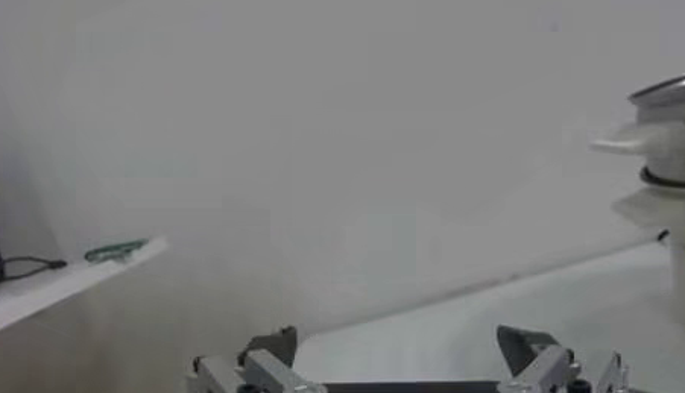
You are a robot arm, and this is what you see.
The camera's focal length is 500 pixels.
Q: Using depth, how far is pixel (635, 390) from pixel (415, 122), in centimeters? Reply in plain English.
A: Around 44.3 centimetres, point to point.
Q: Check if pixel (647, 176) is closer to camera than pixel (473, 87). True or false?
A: true
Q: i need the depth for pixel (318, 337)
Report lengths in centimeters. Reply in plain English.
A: Somewhere near 71.5 centimetres.
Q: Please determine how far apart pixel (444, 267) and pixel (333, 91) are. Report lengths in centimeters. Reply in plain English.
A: Straight line: 30.2 centimetres.
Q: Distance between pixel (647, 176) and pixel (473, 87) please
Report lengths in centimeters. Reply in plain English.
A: Around 31.3 centimetres, point to point.
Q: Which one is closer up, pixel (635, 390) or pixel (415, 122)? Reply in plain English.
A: Pixel (635, 390) is nearer the lens.
